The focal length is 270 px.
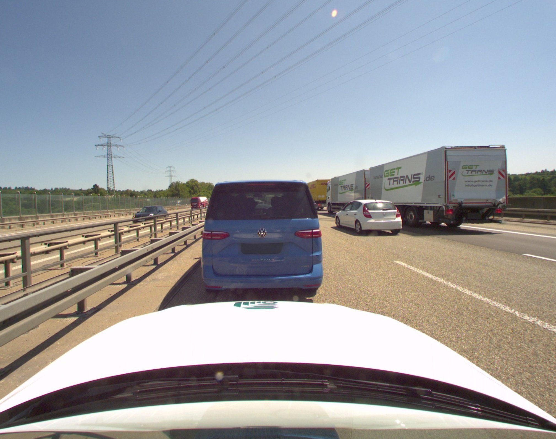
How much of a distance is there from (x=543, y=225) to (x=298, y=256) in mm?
16651

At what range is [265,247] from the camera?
157 inches

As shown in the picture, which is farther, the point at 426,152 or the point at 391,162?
the point at 391,162

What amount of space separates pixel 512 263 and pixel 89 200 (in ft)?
145

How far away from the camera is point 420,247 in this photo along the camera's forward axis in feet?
28.3

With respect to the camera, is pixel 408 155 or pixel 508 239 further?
pixel 408 155

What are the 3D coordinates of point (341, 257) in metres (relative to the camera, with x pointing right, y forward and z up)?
(1.57, 7.13, -0.94)

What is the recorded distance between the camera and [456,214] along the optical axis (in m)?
12.6

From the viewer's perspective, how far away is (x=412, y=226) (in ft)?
48.1

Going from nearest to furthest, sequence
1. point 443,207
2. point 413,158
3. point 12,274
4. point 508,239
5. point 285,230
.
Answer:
point 285,230
point 12,274
point 508,239
point 443,207
point 413,158

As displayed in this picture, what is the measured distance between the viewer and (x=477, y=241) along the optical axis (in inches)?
392

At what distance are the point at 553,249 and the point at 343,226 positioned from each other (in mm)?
8023

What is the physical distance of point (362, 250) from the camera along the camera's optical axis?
819 centimetres

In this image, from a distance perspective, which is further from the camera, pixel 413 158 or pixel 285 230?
pixel 413 158

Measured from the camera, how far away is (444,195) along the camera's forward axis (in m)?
12.1

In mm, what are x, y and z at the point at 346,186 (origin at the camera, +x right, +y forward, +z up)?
(5805, 23781, 2921)

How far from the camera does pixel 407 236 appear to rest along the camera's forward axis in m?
11.0

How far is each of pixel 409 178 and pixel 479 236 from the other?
14.7ft

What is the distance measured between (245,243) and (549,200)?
20553 millimetres

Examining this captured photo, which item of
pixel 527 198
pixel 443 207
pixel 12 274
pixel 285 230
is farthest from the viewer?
pixel 527 198

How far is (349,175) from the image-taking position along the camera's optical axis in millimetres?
22969

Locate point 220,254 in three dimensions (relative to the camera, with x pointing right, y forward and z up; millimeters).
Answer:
(-863, 3945, -507)

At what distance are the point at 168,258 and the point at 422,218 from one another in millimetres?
12493
